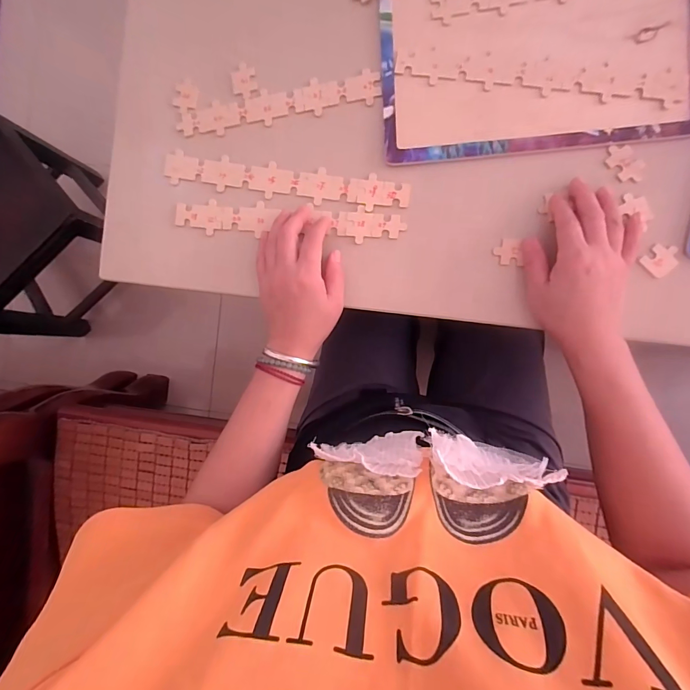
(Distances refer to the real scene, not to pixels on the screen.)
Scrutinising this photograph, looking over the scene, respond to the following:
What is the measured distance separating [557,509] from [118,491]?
661mm

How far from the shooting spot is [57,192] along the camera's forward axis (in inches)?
27.75

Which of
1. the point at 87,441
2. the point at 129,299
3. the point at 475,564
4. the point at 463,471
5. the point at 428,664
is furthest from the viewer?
the point at 129,299

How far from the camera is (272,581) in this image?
20.6 cm

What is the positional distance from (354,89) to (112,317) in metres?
0.927

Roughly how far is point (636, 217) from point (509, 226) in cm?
11.1

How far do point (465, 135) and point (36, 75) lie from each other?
1.342 meters

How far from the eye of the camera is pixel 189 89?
16.12 inches

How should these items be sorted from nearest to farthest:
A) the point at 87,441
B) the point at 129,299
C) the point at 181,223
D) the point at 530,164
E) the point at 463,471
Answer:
1. the point at 463,471
2. the point at 530,164
3. the point at 181,223
4. the point at 87,441
5. the point at 129,299

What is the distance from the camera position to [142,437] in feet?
2.011

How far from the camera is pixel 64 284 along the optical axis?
37.67 inches

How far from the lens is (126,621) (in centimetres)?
18.3

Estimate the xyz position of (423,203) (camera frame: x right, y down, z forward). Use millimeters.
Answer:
(80, -144, 379)

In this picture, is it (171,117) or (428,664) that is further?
(171,117)

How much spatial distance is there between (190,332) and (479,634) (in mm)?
1063

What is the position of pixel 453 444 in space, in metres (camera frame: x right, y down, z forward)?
(0.080, 0.073, 0.275)

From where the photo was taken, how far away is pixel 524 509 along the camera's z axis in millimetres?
233

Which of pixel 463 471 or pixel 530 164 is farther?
pixel 530 164

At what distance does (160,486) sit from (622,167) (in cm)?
73.9

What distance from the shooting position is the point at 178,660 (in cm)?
16.9

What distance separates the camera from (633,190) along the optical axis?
0.353m

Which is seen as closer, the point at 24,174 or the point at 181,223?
the point at 181,223

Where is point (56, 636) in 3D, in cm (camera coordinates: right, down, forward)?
(-17.7, 17.9, 22.8)
